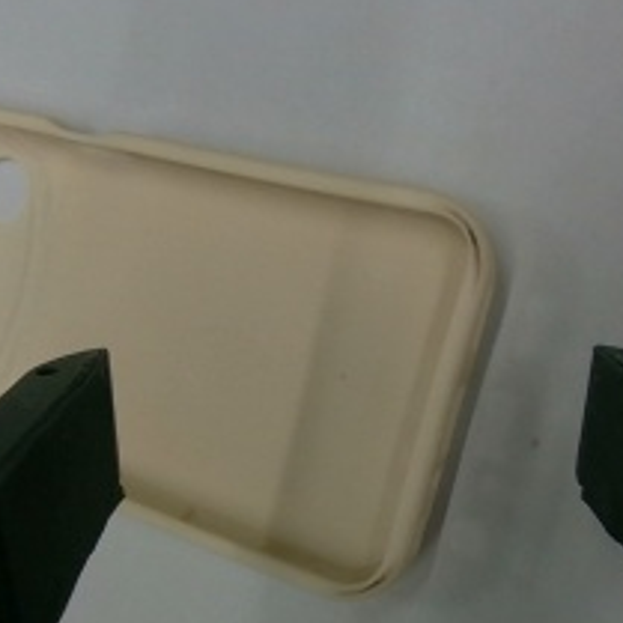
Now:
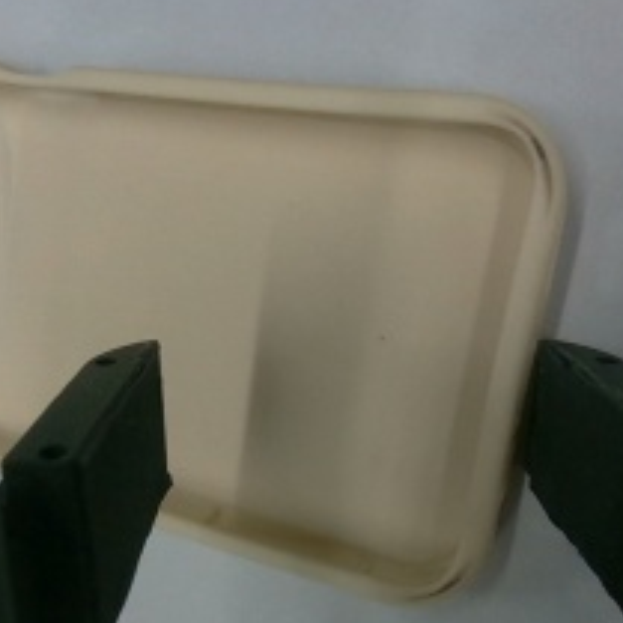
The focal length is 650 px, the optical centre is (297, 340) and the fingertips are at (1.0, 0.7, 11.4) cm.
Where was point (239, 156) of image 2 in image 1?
[239, 216]
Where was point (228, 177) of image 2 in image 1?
[227, 232]
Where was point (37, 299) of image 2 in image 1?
[57, 316]
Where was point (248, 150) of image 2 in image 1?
[247, 212]
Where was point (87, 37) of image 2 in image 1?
[130, 107]
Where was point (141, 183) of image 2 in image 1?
[157, 229]
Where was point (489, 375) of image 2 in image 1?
[421, 414]
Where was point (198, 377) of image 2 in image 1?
[184, 393]
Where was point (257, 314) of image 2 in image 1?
[238, 346]
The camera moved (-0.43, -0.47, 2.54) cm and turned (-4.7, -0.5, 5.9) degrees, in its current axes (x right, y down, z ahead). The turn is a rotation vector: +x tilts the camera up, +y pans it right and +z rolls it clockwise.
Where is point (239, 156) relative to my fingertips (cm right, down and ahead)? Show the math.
Match in image 1: (239, 216)
Lens distortion: small, but the point shifts too little to triangulate reliably
Depth by eye ≈ 12.3 cm
Right of the camera = (x - centre x) × depth / focal length = (239 - 297) × 12.3 / 650 = -1.1 cm
Down from the camera = (y - centre y) × depth / focal length = (156 - 340) × 12.3 / 650 = -3.5 cm
From the fingertips = (right, down, depth) - fingertips = (-1.1, -3.5, 12.3) - (1.0, 0.7, 11.4) = (-2.1, -4.2, 0.9) cm
Is that point where the fingertips would close? no
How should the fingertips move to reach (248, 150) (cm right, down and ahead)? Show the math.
Match in image 1: (247, 212)
Lens distortion: small, but the point shifts too little to triangulate reliably
Depth by eye ≈ 12.2 cm
Right of the camera = (x - centre x) × depth / focal length = (248 - 297) × 12.2 / 650 = -0.9 cm
Down from the camera = (y - centre y) × depth / focal length = (150 - 340) × 12.2 / 650 = -3.6 cm
From the fingertips = (right, down, depth) - fingertips = (-0.9, -3.6, 12.2) - (1.0, 0.7, 11.4) = (-1.9, -4.3, 0.8) cm
Is that point where the fingertips would close? no
